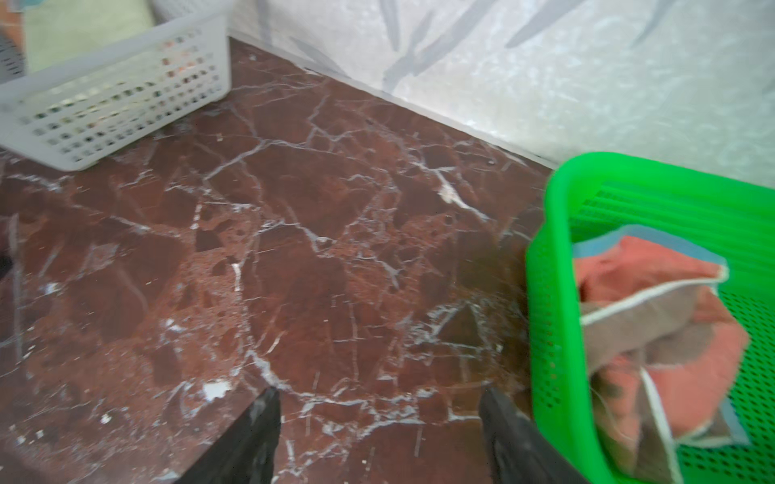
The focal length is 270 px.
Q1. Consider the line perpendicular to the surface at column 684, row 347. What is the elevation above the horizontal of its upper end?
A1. 87°.

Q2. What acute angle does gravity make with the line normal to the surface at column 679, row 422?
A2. 23°.

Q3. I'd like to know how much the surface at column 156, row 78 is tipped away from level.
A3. 70°.

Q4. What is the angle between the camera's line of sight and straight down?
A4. 26°.

